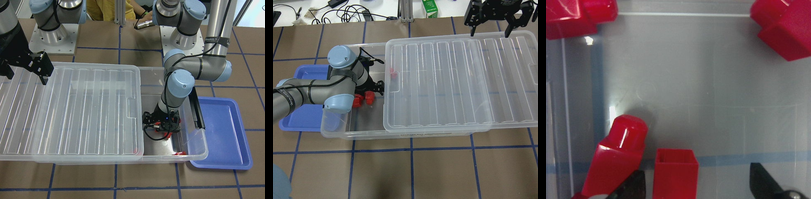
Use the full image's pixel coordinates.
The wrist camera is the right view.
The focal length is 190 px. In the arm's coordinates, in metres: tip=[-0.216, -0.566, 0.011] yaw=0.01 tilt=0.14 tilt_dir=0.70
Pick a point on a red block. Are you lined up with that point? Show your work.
Red block: pixel (674, 174)
Going straight down, the gripper lands at: (694, 169)
Offset right in the image ~ -0.019 m
Offset up in the image ~ 0.007 m (measured in the arm's xy plane; from this camera angle, the point appears below the landing spot)
Image right, in the arm's axes = (cos(yaw), sin(yaw)) = (cos(0.01), sin(0.01)) = (1.000, 0.010)
Image up, in the arm's axes = (-sin(yaw), cos(yaw)) = (-0.010, 1.000)
Move = offset right * image right + offset up * image up = -0.019 * (1.000, 0.010) + 0.007 * (-0.010, 1.000) = (-0.019, 0.007) m
Target = tip + move = (-0.216, -0.566) + (-0.019, 0.007) = (-0.235, -0.559) m
Length of the move = sqrt((-0.019)**2 + 0.007**2) = 0.02025 m
Lined up (within 0.02 m)? 0.02025 >= 0.02, so no
